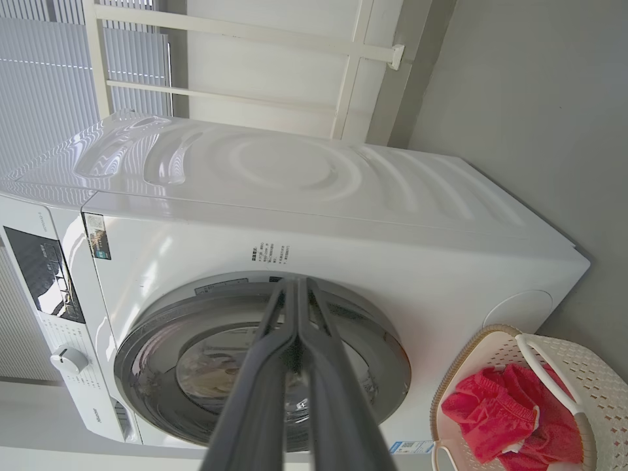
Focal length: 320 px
How far back from the lens is the point at (271, 275) (cm)? Leave out the unit. 43.1
From the camera's point of view, is the point at (470, 150) or the point at (456, 203) farther away? point at (470, 150)
Estimate the depth separation of the point at (494, 34) relative to the point at (604, 301). Measure in cm. Leave out the unit. 27.9
camera to the point at (611, 228) distance pls
Measure in cm. Leave out the unit. 46.4
Depth reading at the point at (100, 269) (cm)? Leave out the unit. 40.7
Measure the point at (100, 269) to the point at (456, 203), straight line. Measure in cm. Leave out the unit. 54.8
How far are the point at (604, 301) and the point at (470, 150) from each other (cm)? Leave out the unit. 44.8
